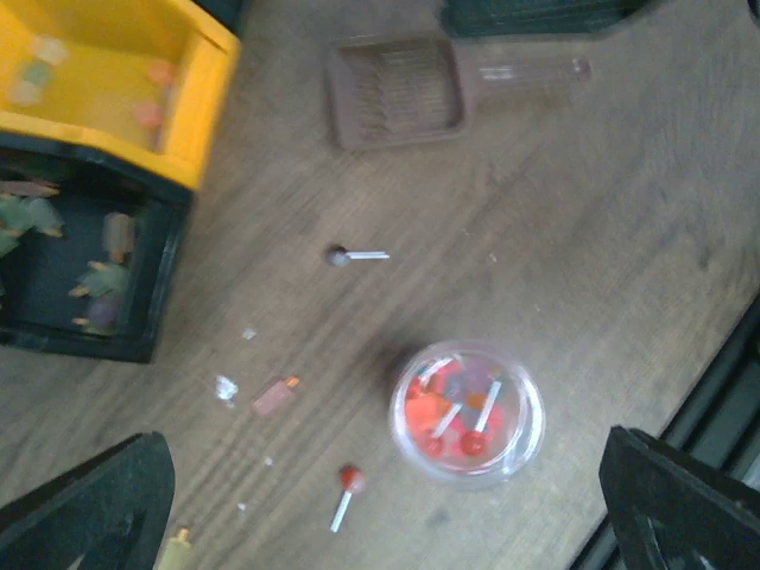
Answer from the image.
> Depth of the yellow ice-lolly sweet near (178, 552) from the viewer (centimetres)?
Estimated at 30 centimetres.
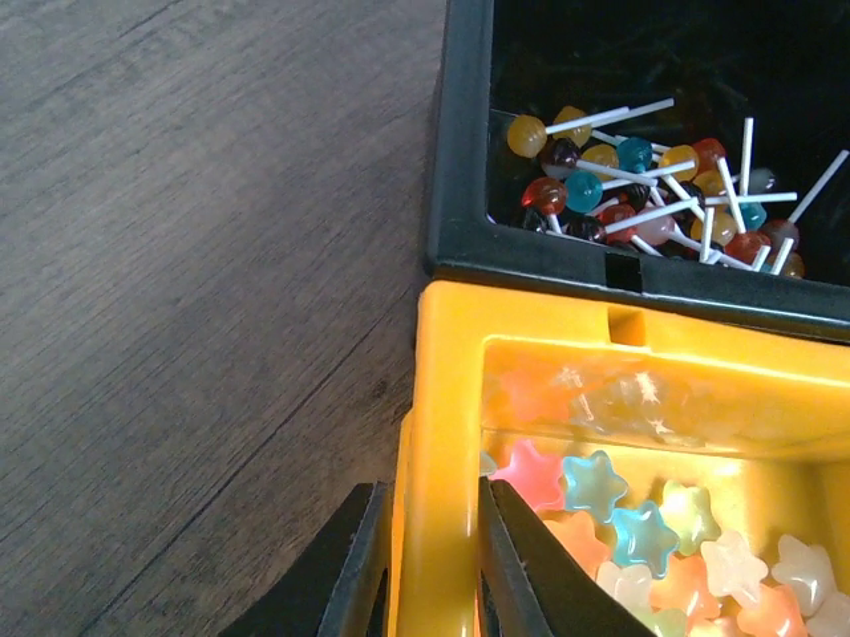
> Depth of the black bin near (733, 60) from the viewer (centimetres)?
Estimated at 17 centimetres.
